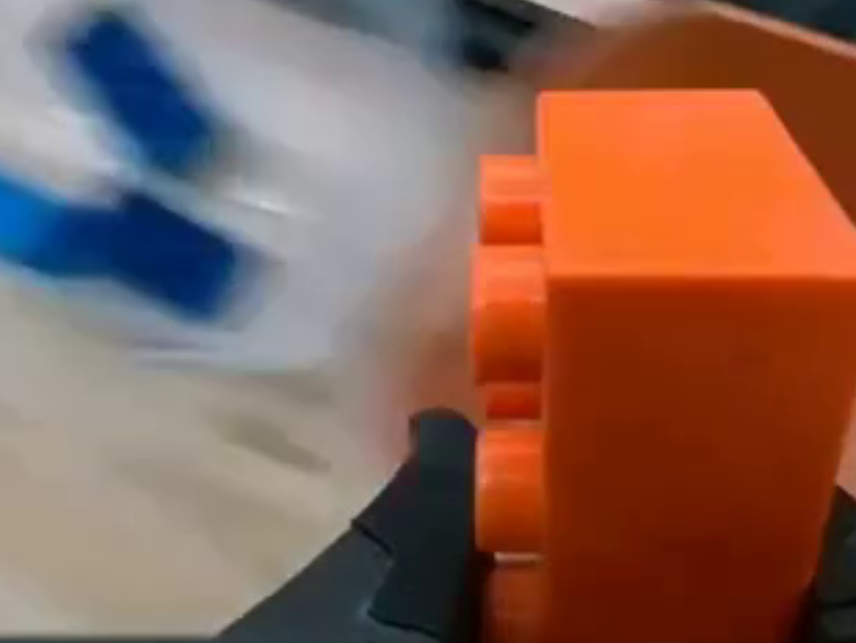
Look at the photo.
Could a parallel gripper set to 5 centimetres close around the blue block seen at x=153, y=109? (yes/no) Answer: yes
